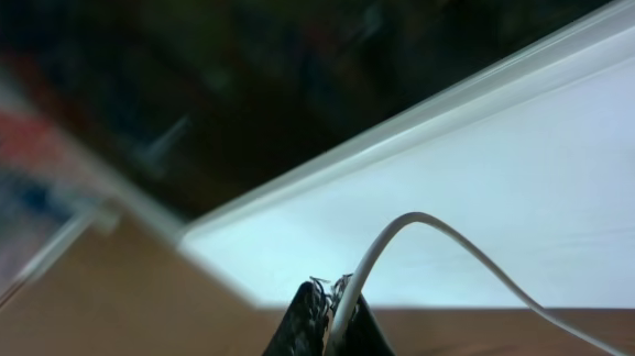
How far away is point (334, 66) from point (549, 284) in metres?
0.74

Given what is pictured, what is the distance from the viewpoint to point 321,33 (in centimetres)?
96.6

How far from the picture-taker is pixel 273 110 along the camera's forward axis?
3.657 ft

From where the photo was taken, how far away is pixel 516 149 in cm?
37.1

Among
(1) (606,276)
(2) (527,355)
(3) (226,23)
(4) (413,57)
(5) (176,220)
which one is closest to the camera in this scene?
(1) (606,276)

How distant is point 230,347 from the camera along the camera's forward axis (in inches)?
44.36

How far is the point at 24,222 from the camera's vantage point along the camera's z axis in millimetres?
907

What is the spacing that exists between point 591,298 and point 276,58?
35.41 inches

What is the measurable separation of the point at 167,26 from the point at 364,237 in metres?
0.90

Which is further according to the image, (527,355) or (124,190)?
(124,190)

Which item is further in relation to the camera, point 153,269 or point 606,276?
point 153,269

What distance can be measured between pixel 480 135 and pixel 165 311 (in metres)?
1.01

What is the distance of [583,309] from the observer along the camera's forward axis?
0.50m

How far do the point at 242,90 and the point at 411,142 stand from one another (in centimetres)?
79.7

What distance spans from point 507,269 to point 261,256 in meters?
0.62

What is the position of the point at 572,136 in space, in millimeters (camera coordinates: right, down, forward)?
(241, -39, 330)

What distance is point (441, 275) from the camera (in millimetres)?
612

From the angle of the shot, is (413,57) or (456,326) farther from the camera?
(413,57)

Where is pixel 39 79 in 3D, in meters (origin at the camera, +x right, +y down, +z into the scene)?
(-0.911, -0.322, 1.178)

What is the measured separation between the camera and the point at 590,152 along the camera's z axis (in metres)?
0.33

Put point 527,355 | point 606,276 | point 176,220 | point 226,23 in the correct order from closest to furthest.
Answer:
1. point 606,276
2. point 527,355
3. point 226,23
4. point 176,220

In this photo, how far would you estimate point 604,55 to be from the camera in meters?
0.27

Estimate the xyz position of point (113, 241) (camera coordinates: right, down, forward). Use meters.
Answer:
(-0.572, 0.178, 1.005)
